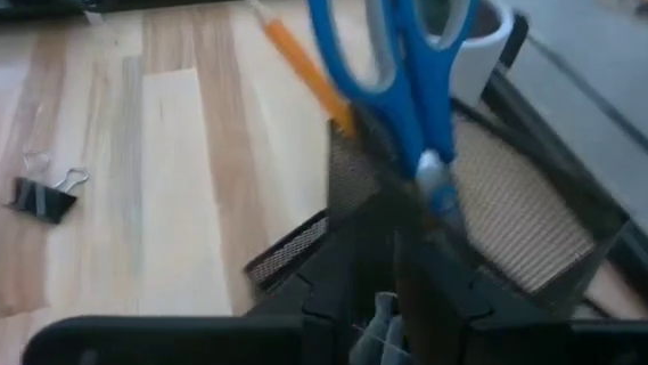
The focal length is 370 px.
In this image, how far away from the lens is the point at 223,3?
0.378 meters

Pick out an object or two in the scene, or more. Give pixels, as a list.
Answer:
- orange pencil (302,67)
- organizer (509,217)

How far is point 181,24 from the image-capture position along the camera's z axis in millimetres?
354

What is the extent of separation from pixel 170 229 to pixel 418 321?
18.3 centimetres

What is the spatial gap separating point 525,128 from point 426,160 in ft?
0.564

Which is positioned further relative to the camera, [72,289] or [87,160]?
[87,160]

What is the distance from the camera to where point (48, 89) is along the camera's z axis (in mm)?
293

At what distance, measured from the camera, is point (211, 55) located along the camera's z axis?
327 mm

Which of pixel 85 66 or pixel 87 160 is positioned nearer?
pixel 87 160

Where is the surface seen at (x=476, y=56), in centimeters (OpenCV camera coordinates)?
(9.8, -8.1, 23.1)

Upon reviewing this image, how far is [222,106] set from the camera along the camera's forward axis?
0.951 ft

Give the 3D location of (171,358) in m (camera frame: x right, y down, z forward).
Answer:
(-0.015, 0.017, 0.037)

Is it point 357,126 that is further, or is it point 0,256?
point 0,256

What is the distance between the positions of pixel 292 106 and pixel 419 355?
236mm

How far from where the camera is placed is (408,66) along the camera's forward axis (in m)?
0.138

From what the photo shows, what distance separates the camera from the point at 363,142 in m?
0.138

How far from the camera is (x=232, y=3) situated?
1.242 feet

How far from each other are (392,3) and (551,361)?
12.9 centimetres
